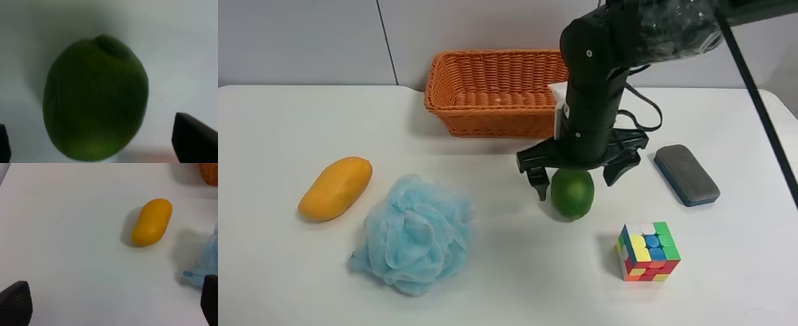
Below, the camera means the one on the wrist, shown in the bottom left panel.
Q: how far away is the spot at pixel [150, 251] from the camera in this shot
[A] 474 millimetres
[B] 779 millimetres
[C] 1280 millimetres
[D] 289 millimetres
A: D
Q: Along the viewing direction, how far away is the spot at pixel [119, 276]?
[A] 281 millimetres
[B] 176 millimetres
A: A
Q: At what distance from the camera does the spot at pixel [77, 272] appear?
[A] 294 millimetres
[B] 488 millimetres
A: A
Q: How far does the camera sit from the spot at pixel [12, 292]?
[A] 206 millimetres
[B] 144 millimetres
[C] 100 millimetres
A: C
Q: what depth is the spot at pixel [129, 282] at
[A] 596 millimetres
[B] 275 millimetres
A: B
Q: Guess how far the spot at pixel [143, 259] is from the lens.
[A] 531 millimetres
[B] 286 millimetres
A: B
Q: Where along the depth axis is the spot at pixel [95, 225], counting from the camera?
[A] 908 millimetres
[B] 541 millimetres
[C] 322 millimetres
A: C
